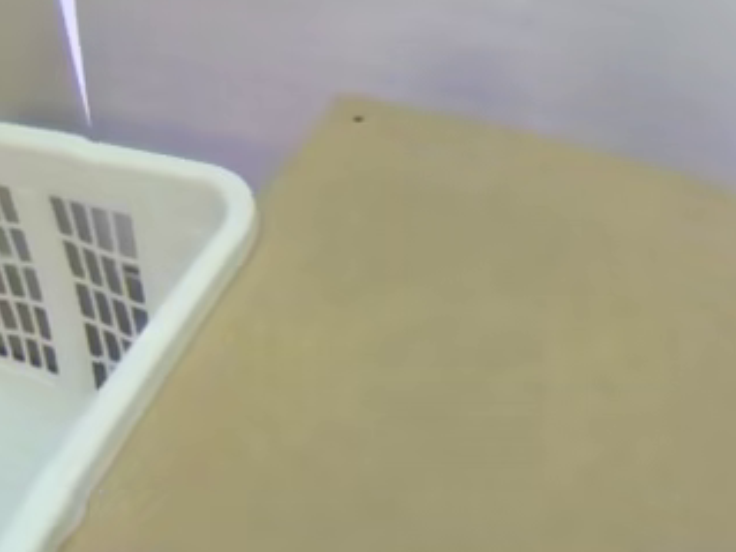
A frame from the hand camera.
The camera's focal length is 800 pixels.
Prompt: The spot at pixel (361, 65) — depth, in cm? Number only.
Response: 70.2

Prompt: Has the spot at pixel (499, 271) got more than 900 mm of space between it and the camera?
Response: no

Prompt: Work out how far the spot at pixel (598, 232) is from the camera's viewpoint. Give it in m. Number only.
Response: 0.461

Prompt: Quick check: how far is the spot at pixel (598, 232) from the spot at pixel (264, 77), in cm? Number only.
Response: 41.2

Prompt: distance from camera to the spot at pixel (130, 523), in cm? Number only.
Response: 32.4

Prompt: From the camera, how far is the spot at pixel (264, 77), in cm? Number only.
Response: 75.4

